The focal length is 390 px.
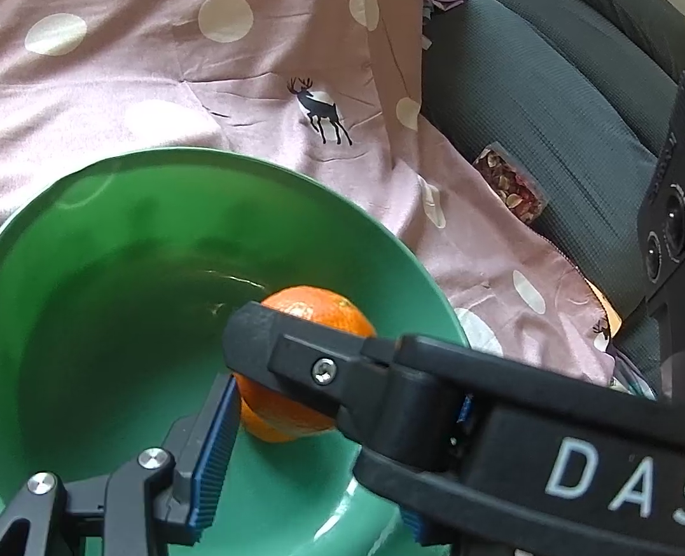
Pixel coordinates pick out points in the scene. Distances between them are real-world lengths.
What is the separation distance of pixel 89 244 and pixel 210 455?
0.430 feet

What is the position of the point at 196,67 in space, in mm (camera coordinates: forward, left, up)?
(362, 156, 233)

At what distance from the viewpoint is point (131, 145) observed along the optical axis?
259 millimetres

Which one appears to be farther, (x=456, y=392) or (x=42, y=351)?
(x=42, y=351)

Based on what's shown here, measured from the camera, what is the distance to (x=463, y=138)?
566 millimetres

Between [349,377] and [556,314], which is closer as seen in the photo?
[349,377]

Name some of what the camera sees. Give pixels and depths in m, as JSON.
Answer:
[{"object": "held mandarin", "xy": [325, 311], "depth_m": 0.115}, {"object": "pink polka-dot cloth", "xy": [90, 82], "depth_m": 0.279}, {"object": "green bowl", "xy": [90, 285], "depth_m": 0.163}, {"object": "snack packet", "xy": [510, 183], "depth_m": 0.519}, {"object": "grey sofa", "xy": [567, 82], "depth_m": 0.572}]

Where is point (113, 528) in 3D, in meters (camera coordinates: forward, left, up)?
(0.050, 0.040, -0.045)

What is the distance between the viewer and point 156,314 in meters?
0.188

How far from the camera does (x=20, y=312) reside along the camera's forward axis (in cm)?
11.6

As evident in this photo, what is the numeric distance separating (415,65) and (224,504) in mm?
606

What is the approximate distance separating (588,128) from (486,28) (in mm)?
266

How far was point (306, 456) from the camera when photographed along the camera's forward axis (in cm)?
18.2

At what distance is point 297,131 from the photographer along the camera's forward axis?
1.262 ft

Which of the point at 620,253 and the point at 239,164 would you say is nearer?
the point at 239,164

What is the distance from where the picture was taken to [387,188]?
43.8cm

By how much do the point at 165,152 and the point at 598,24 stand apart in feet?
3.034

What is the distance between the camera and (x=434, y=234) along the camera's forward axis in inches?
16.94
